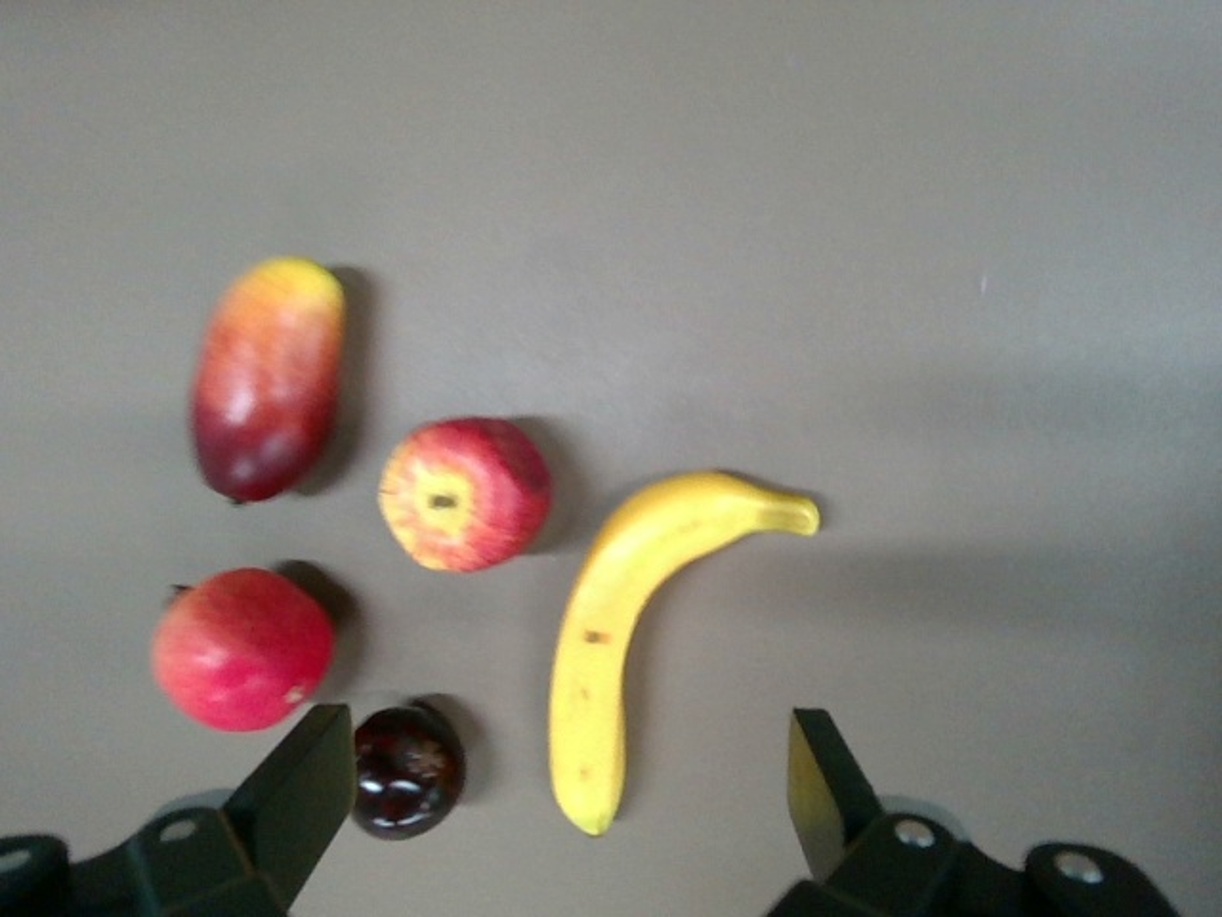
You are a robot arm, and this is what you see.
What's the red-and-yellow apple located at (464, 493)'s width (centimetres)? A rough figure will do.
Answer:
7
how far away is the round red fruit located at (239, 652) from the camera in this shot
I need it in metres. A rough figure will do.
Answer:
0.34
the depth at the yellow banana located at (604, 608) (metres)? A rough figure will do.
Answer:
0.32
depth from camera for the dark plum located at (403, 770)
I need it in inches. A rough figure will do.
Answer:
13
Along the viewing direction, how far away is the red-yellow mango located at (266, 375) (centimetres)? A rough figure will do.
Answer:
33
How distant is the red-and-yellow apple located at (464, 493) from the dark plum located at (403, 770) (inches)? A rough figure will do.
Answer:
6
